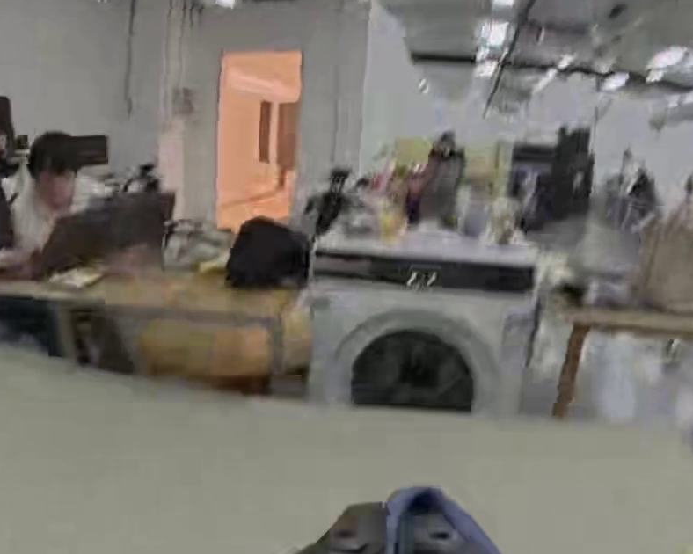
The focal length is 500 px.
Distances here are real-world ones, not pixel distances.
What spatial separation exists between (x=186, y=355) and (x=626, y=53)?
8187 mm

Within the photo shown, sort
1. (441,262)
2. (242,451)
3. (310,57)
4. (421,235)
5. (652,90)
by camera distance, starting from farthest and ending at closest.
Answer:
(652,90)
(310,57)
(421,235)
(441,262)
(242,451)

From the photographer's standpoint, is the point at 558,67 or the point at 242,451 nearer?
the point at 242,451

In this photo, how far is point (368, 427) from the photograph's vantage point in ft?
3.143

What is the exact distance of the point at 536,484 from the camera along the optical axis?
75.6 centimetres

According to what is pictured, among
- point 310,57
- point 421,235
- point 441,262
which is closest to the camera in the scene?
point 441,262

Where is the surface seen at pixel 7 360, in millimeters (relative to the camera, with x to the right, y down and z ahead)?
(-892, 211, 1114)

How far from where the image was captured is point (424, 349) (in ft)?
4.332

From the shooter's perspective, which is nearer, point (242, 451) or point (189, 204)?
point (242, 451)

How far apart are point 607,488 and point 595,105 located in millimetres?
7884

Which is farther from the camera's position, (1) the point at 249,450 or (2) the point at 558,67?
(2) the point at 558,67

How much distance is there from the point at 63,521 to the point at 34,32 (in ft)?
18.283

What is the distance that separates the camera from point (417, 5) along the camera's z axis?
6982 mm

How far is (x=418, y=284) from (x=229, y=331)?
82.0cm

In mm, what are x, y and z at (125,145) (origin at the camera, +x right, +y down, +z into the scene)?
(-2810, -1660, 5840)

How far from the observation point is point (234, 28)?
583.8 centimetres

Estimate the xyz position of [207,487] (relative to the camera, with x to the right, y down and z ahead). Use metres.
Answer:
(-0.226, 0.334, 0.737)

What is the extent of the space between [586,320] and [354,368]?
625 mm

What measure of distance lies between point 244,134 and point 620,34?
609.8 centimetres

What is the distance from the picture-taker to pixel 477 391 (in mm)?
1293

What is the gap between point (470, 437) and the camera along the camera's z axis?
36.09 inches

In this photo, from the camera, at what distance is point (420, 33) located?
23.421 ft

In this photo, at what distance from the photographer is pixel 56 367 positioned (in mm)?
1127
